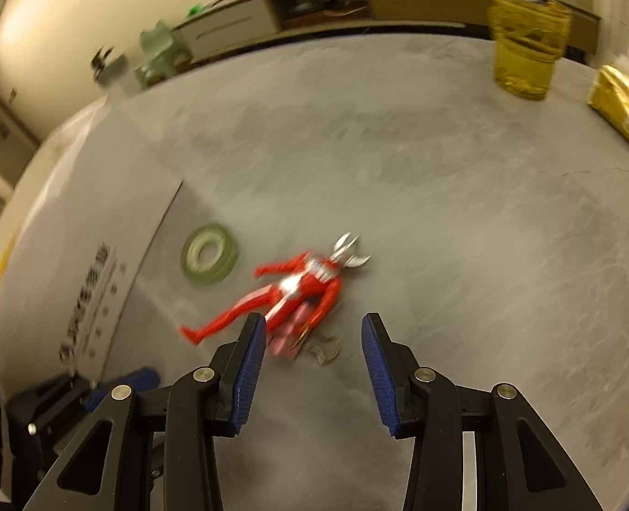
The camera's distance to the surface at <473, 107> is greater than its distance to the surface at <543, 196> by 5 cm.
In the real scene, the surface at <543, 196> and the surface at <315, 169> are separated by 18 cm, point to point.
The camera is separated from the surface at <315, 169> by 22 cm.
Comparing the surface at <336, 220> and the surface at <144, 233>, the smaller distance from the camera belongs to the surface at <336, 220>.
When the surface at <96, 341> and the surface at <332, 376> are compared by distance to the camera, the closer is the surface at <332, 376>.
